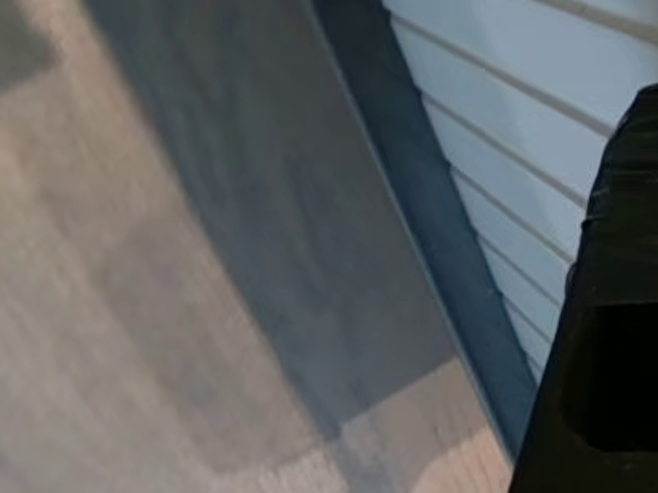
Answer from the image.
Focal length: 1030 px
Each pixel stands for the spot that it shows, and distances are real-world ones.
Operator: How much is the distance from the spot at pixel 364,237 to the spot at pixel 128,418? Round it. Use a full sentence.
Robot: In the real scene, the spot at pixel 364,237 and the spot at pixel 128,418 are separated by 6 inches, point to point.
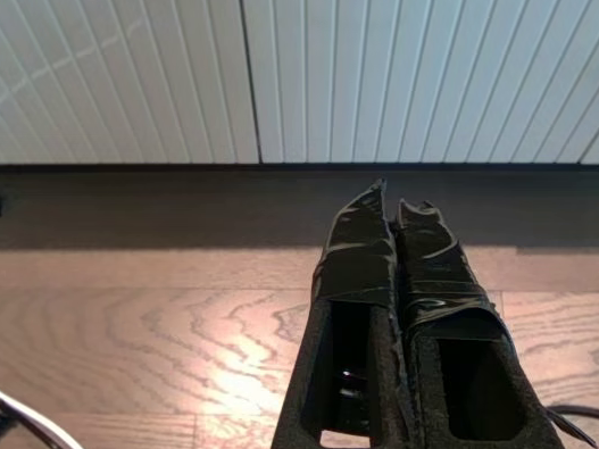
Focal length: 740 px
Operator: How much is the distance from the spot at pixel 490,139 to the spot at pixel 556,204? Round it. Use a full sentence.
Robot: In the real scene, the spot at pixel 490,139 and the spot at pixel 556,204 are separated by 8 inches, point to point.
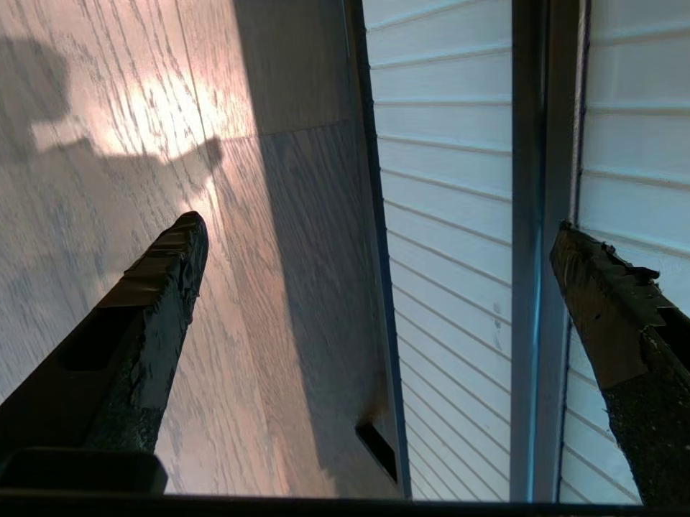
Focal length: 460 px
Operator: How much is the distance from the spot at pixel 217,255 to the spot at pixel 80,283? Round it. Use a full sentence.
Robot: In the real scene, the spot at pixel 217,255 and the spot at pixel 80,283 are separated by 4 inches, point to point.
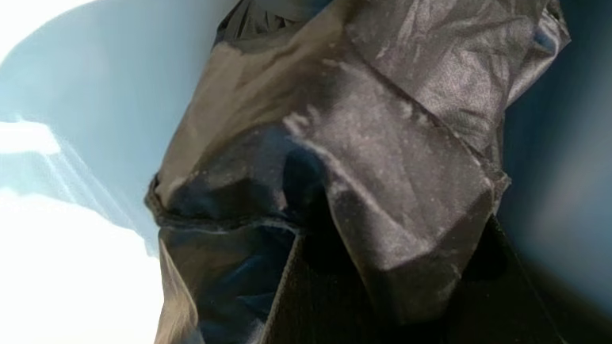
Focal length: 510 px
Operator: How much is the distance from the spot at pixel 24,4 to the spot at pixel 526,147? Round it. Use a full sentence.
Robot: In the real scene, the spot at pixel 24,4 and the spot at pixel 526,147 are separated by 16 inches, point to point.
